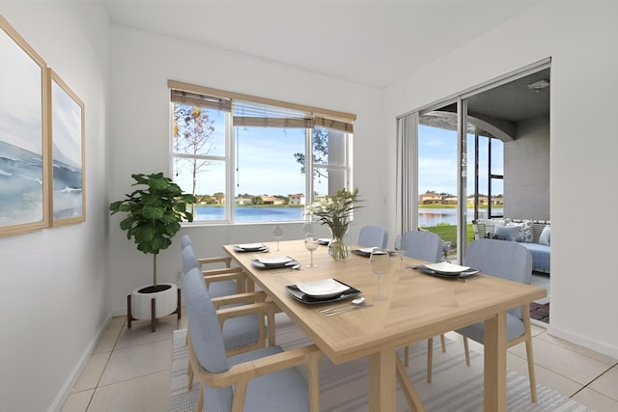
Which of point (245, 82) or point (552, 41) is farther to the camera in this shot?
point (245, 82)

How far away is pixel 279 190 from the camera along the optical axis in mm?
4055

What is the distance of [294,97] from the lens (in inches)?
157

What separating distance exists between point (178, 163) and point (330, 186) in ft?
7.32

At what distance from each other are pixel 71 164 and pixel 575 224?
3.99 meters

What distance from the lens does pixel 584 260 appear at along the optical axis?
235 centimetres

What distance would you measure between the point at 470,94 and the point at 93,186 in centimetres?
417

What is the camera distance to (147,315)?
2.60m

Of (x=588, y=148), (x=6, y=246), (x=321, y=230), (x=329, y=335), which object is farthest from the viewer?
(x=321, y=230)

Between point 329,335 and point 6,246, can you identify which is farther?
point 6,246

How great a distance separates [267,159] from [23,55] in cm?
278

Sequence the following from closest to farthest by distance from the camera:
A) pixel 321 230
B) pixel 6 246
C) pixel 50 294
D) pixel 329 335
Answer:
pixel 329 335, pixel 6 246, pixel 50 294, pixel 321 230

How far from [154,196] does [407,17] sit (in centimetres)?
317

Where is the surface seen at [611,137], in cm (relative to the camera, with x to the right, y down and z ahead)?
(241, -55, 221)

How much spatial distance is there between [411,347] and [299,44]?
11.5 ft

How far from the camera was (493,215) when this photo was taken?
3.31 metres

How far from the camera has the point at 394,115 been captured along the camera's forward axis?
14.7ft

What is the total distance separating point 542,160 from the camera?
2.79m

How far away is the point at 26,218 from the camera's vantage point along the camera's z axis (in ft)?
4.29

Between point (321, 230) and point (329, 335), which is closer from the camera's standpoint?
point (329, 335)

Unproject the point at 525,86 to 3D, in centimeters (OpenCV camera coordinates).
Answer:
(229, -126, 292)

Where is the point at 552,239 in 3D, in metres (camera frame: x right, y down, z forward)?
(2.26, 0.31, 2.57)

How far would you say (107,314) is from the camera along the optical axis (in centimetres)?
281
